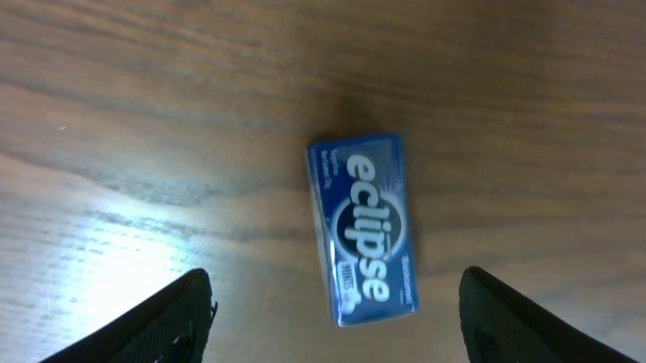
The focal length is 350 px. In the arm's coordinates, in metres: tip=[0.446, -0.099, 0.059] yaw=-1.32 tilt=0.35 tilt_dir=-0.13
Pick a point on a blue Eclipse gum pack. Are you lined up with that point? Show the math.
Blue Eclipse gum pack: pixel (353, 165)
Going straight down, the gripper lands at: (313, 235)
Offset right in the picture ~ 0.014 m
Offset up in the picture ~ 0.032 m
Picture right, in the arm's axes = (cos(yaw), sin(yaw)) = (cos(-1.32), sin(-1.32)) = (0.248, -0.969)
Picture up, in the arm's axes = (-sin(yaw), cos(yaw)) = (0.969, 0.248)
Move = offset right * picture right + offset up * picture up = 0.014 * (0.248, -0.969) + 0.032 * (0.969, 0.248) = (0.034, -0.006) m
Goal = tip + move = (0.446, -0.099) + (0.034, -0.006) = (0.480, -0.105) m
Length of the move = sqrt(0.034**2 + (-0.006)**2) = 0.035 m
Lined up (within 0.02 m)? 0.035 >= 0.02, so no
